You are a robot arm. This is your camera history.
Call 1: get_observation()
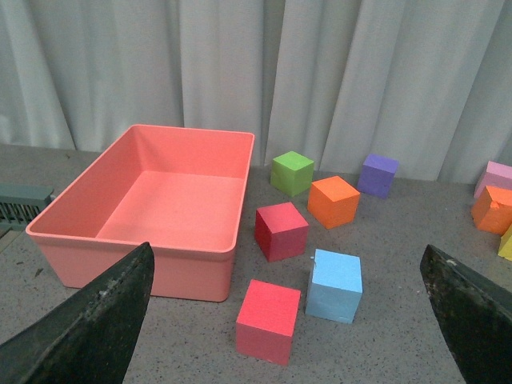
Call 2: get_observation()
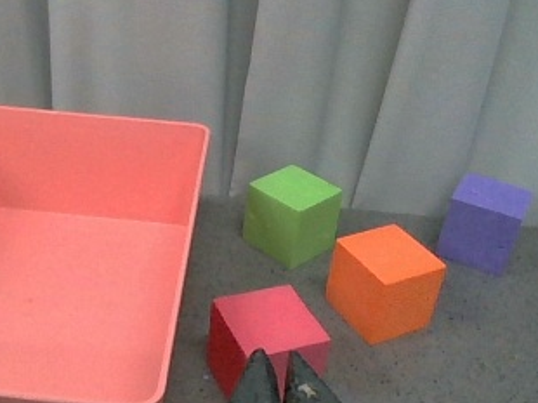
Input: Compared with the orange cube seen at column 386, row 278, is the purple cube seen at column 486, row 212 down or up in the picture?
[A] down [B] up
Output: [B] up
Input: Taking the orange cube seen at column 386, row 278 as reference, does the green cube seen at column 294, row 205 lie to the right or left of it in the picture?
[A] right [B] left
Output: [B] left
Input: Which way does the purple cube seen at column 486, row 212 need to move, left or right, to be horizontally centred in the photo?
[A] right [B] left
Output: [B] left
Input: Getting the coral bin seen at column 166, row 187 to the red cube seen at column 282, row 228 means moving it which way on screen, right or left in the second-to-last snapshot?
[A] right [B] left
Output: [A] right
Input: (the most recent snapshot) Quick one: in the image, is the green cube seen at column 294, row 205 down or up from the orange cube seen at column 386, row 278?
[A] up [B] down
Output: [A] up
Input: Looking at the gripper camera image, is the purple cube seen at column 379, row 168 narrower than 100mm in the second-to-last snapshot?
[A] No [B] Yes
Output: [B] Yes
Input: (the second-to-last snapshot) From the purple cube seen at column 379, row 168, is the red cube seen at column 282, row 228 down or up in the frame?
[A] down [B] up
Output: [A] down
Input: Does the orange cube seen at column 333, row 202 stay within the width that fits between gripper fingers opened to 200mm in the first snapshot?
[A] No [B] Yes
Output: [B] Yes
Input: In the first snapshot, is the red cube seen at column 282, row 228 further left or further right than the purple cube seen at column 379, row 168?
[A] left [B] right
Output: [A] left
